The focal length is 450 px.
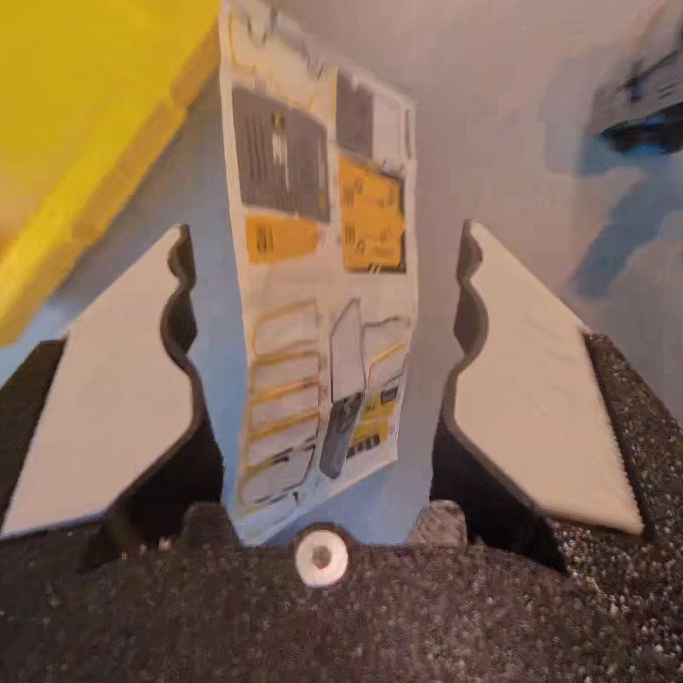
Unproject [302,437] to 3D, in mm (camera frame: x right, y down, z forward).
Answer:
(-14, 32, 170)

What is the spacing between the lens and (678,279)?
240mm

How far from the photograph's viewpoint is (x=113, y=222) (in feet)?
0.763

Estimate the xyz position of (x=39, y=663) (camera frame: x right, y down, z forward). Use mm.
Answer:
(-29, 30, 49)

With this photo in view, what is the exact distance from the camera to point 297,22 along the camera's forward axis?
219 millimetres

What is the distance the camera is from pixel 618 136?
0.209 metres

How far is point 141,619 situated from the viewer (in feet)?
0.171

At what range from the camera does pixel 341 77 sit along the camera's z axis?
0.532 feet

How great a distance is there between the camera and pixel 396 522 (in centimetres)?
25.9

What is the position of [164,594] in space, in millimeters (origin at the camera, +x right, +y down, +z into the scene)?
(-19, 26, 54)

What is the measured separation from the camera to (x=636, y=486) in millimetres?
69

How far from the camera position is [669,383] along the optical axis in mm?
249
